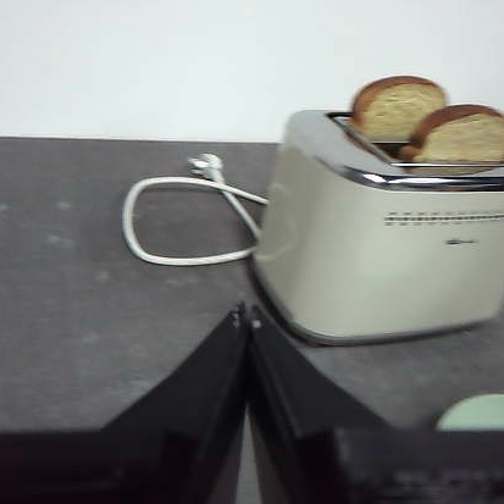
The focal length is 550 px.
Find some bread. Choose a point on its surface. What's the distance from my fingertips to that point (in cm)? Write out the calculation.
Where the fingertips would meet: pixel (245, 323), depth: about 13.3 cm
Bread: pixel (469, 132), depth: about 45.3 cm
Forward = object depth - fingertip depth = 45.3 - 13.3 = 32.0 cm
Right of the fingertips: about 18.2 cm
Down from the fingertips: about -9.2 cm
Total distance = sqrt(forward^2 + right^2 + down^2) = sqrt(32.0^2 + 18.2^2 + (-9.2)^2) = 37.9 cm
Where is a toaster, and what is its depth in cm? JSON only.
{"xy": [378, 248], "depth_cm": 44.5}
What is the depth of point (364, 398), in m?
0.46
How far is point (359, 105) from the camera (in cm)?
49.8
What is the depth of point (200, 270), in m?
0.58
